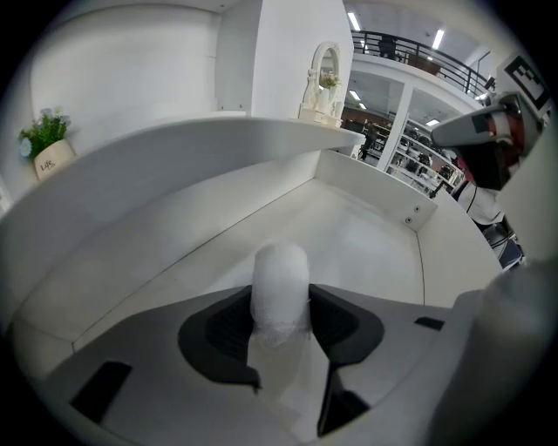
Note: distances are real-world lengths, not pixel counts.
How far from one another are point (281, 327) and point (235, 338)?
3.0 centimetres

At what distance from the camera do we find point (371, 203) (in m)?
0.267

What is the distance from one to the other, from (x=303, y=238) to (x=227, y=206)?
108mm

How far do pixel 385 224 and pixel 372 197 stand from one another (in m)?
0.072

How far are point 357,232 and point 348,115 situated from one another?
6649mm

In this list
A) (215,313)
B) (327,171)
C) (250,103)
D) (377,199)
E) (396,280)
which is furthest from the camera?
(250,103)

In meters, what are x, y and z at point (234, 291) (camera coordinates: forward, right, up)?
(0.084, -0.031, -0.047)

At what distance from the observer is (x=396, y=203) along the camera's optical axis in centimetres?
23.1

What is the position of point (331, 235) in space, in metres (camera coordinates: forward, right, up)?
(0.186, 0.077, -0.017)

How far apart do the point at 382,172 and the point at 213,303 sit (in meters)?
0.336

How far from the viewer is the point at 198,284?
11.5cm

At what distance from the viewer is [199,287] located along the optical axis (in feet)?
0.369

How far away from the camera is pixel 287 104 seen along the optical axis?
0.745 meters

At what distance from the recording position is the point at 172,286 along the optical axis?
0.107m

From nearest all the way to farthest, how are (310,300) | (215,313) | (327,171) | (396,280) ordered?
1. (215,313)
2. (310,300)
3. (396,280)
4. (327,171)

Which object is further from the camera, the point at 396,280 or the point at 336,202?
the point at 336,202

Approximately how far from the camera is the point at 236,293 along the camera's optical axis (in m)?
0.080

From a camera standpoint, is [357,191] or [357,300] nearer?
[357,300]

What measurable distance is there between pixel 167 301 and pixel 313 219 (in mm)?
217

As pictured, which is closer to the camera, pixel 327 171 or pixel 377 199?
pixel 377 199

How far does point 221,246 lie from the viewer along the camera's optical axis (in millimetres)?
152

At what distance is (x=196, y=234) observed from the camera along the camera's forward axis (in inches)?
5.39

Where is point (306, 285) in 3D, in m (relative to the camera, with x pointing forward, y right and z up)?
(0.093, 0.020, -0.046)
